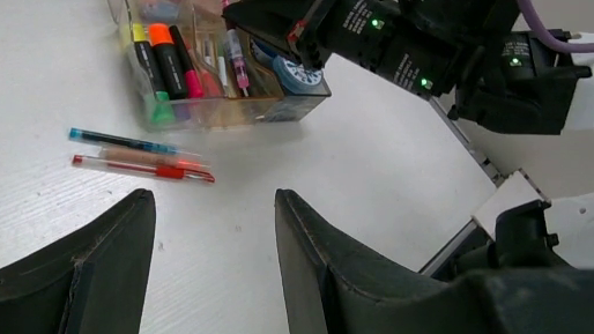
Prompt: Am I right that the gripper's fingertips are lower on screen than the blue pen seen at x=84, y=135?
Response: Yes.

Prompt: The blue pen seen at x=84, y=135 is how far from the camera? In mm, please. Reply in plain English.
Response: 460 mm from the camera.

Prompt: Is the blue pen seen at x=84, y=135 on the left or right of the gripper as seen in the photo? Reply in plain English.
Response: Left, judging by the image.

